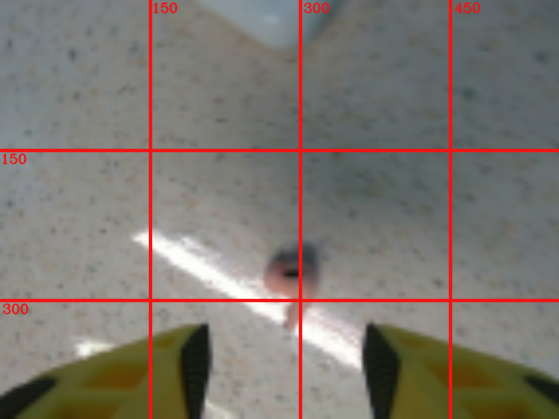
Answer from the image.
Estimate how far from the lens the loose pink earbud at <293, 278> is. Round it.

Depth: 0.13 m.

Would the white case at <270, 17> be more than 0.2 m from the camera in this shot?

No

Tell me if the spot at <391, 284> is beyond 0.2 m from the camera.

No

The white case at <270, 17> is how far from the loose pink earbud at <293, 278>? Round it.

Just about 0.09 m.

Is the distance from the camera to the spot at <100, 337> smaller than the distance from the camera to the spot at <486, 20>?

No

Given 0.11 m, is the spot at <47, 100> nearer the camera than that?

No

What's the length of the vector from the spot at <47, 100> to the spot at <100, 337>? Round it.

My estimate is 0.11 m.

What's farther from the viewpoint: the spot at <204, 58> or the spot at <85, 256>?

The spot at <85, 256>, I'd say.

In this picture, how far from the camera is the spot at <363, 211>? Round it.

Roughly 0.14 m.

